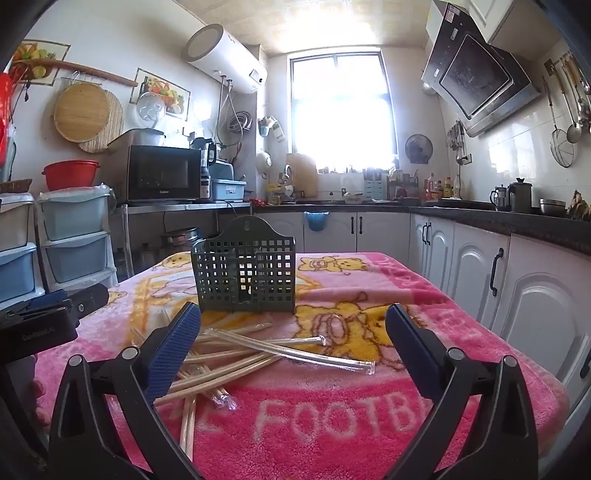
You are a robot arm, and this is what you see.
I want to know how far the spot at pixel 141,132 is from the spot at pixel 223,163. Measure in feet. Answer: 3.1
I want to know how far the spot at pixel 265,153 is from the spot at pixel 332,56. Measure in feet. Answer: 5.2
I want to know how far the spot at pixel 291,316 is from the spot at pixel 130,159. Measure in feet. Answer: 3.1
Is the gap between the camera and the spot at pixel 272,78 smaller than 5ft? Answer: No.
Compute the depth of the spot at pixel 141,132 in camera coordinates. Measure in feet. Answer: 2.6
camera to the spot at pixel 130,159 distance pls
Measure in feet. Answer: 2.5
